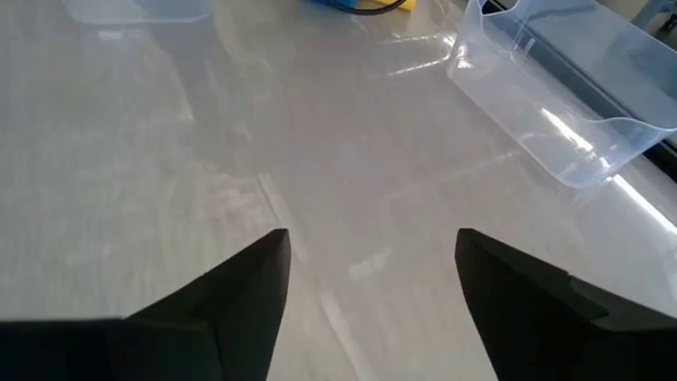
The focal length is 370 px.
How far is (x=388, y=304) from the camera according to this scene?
22.7cm

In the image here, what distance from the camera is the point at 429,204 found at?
0.921 ft

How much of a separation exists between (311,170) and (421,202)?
0.283 ft

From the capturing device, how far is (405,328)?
0.721ft

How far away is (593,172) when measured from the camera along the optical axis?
309 millimetres

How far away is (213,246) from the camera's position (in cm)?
22.8

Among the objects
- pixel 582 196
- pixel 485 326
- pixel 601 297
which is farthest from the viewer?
pixel 582 196

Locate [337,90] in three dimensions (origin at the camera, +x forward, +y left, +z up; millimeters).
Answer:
(340, 1, 92)

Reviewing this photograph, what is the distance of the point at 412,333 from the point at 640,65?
345 millimetres

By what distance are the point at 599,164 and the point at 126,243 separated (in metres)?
0.355

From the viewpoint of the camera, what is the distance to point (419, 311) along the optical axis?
0.228 m

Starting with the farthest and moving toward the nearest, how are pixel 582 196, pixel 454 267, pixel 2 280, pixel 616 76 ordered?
pixel 616 76
pixel 582 196
pixel 454 267
pixel 2 280

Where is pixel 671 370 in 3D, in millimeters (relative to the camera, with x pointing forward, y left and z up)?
(45, -41, -22)

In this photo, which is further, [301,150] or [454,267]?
[301,150]

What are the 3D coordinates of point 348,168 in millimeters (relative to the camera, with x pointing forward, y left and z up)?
(287, -8, 17)

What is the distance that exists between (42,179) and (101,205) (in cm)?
4.3

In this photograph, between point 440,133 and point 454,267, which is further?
point 440,133

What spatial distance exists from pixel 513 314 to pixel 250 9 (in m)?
0.409

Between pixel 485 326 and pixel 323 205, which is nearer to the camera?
pixel 485 326

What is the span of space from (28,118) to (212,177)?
0.138 metres

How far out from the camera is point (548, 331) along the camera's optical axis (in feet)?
0.223

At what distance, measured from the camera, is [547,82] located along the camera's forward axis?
41.1 centimetres

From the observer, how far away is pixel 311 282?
225 mm
